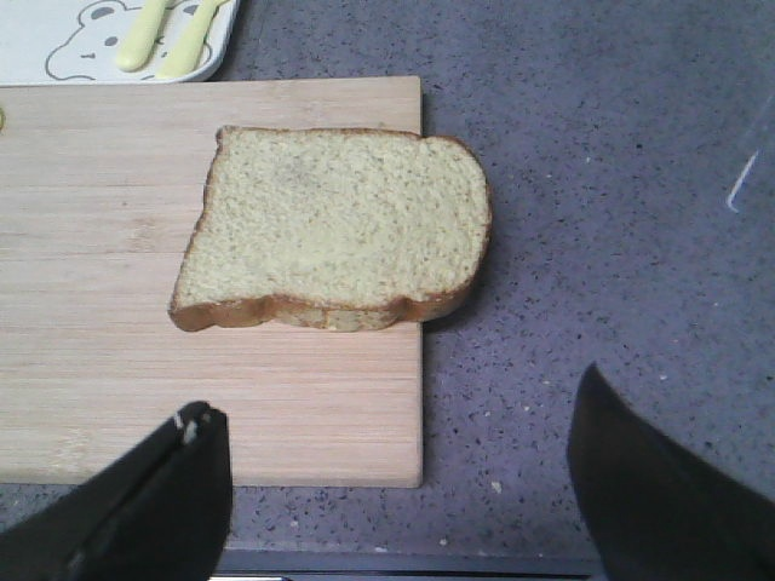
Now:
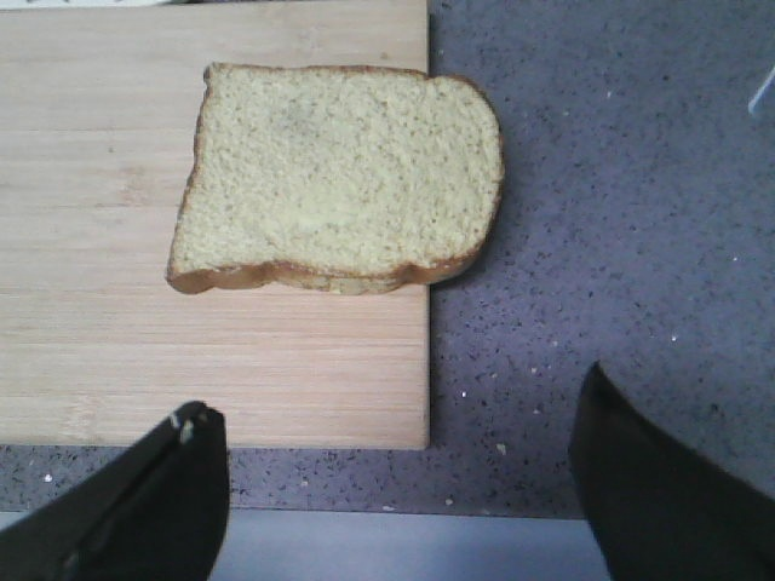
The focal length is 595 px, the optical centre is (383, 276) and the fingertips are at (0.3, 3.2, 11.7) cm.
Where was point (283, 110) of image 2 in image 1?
[288, 165]
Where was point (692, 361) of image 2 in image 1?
[682, 400]
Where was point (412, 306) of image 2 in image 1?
[405, 342]
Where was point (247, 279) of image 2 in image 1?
[247, 314]
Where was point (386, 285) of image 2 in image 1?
[381, 319]
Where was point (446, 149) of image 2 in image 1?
[437, 198]
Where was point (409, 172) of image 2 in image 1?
[403, 217]
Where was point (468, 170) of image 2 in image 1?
[457, 215]
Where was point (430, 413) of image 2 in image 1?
[423, 448]
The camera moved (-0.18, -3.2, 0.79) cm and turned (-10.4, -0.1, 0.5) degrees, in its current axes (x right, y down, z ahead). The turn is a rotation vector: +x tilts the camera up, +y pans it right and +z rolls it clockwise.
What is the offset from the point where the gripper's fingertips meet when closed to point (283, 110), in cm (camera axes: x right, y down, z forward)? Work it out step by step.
Same point in image 1: (288, 165)
Lens distortion: small
Without the rotation = (288, 165) rotated by (10.4, 0.1, -0.5) degrees = (283, 49)
Shift in y = 49 − 110 = -61 px
Pixels from centre = 49 − 276 = -227 px
Depth = (focal length × move down − pixels from centre × move ahead) ÷ shift = (595 × (-3.2) − (-227) × 0.79) ÷ (-61) = (-1904 − (-179.33)) ÷ (-61) = -1724.67 ÷ (-61) = 28.3 cm
Right of the camera = (x − centre x) × depth ÷ focal length = (283 − 383) × 28.3 ÷ 595 = -4.8 cm
Down from the camera = (y − centre y) × depth ÷ focal length = (110 − 276) × 28.3 ÷ 595 = -7.9 cm
Offset = (right, down, depth) − fingertips = (-4.8, -7.9, 28.3) − (0.3, 3.2, 11.7) = (-5.1, -11.1, 16.6) cm
Between the fingers? no
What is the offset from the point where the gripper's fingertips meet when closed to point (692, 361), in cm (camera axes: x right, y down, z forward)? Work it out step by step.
Same point in image 1: (682, 400)
Lens distortion: small
Without the rotation = (682, 400) rotated by (10.4, 0.1, -0.5) degrees = (678, 288)
Shift in y = 288 − 361 = -73 px
Pixels from centre = 288 − 276 = 12 px
Depth = (focal length × move down − pixels from centre × move ahead) ÷ shift = (595 × (-3.2) − 12 × 0.79) ÷ (-73) = (-1904 − 9.48) ÷ (-73) = -1913.48 ÷ (-73) = 26.2 cm
Right of the camera ≈ 13.4 cm
Down from the camera ≈ 3.7 cm
Offset = (right, down, depth) − fingertips = (13.4, 3.7, 26.2) − (0.3, 3.2, 11.7) = (13.1, 0.5, 14.5) cm
Between the fingers? no
